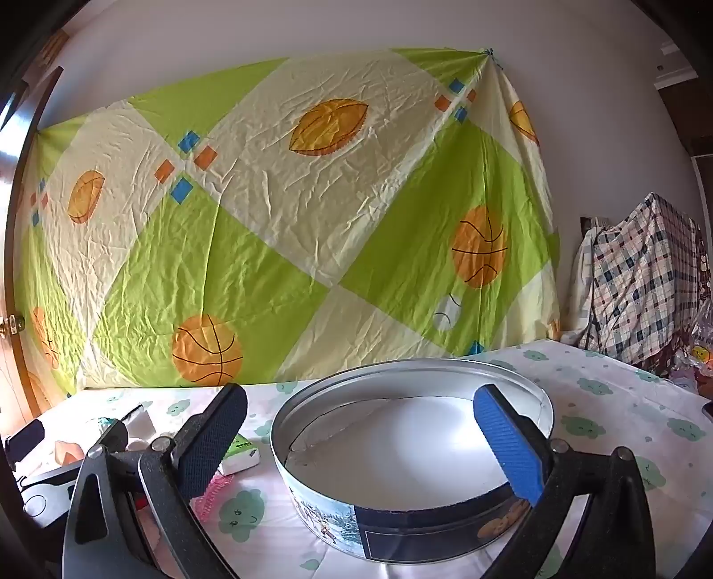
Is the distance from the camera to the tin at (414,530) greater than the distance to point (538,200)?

no

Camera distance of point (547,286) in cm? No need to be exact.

48 cm

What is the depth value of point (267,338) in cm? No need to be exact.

46 cm

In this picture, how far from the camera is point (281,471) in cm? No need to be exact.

17 cm

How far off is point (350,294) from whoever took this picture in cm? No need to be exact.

48 cm

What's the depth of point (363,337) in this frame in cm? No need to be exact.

50 cm

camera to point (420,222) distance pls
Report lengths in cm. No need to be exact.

48 cm

